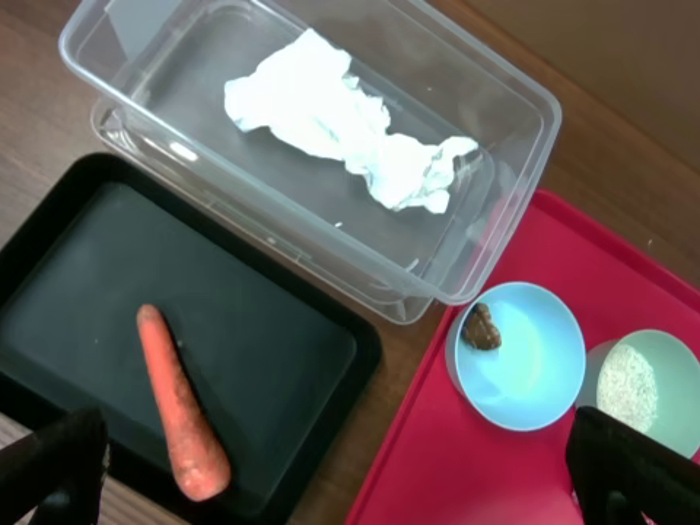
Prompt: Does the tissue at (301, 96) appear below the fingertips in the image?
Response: No.

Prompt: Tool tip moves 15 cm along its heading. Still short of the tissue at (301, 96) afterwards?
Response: Yes

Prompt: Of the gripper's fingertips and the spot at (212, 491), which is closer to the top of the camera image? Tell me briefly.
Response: The gripper's fingertips are nearer the top of the camera image than the spot at (212, 491).

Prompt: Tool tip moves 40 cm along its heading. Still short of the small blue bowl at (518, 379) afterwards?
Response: No

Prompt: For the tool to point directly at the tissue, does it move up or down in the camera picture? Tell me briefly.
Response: Head up to aim at the tissue.

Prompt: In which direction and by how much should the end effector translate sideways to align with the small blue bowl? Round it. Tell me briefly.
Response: Probably 16 cm right.

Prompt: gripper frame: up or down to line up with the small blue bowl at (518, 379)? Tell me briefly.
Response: It's down in the gripper's frame.

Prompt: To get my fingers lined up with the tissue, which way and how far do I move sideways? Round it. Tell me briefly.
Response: It's 3 cm left.

